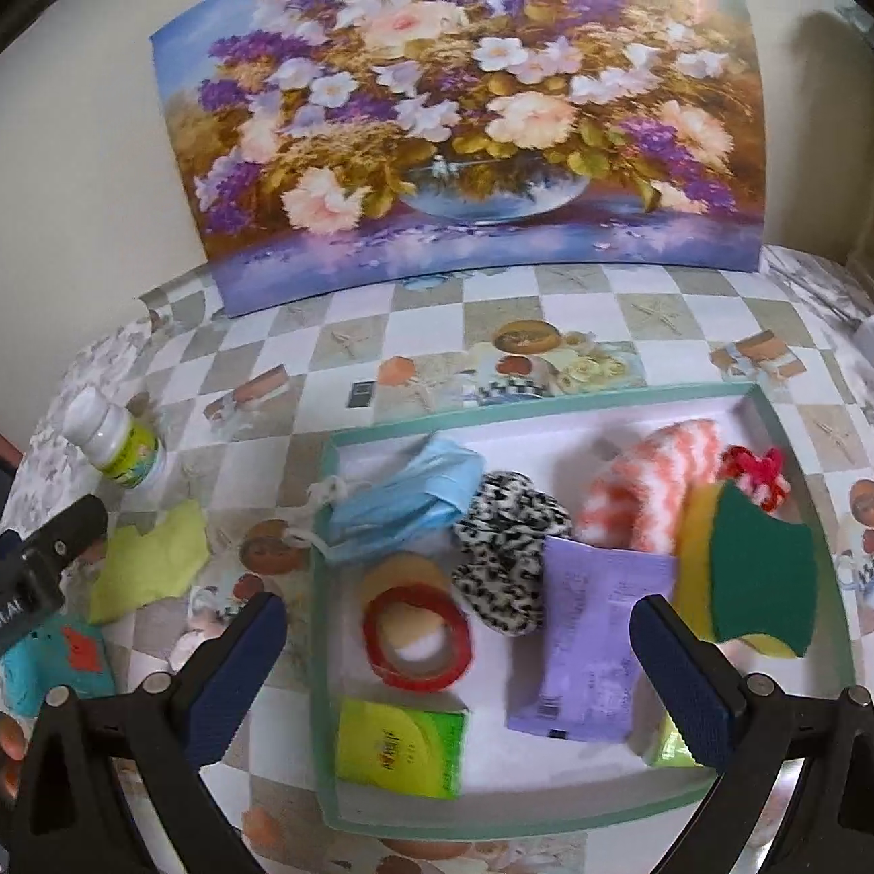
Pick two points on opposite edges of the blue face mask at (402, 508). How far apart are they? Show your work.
True size ≈ 10.1 cm
Edge pixels: (329, 563), (478, 453)
Size in the image = sqrt((478 - 329)^2 + (563 - 453)^2) = 185 px
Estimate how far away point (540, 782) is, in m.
0.165
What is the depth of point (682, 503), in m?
0.174
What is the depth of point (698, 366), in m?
0.269
